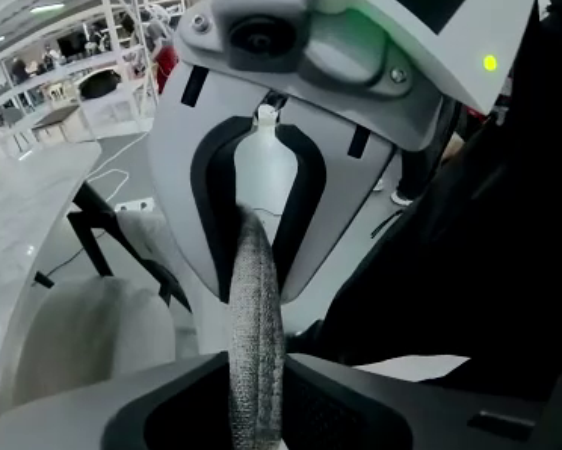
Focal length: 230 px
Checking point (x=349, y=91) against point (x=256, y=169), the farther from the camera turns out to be point (x=256, y=169).
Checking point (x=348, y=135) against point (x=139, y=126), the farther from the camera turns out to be point (x=139, y=126).
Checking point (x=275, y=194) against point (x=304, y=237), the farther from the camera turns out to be point (x=275, y=194).
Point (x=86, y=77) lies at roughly 5.3 ft from the camera.
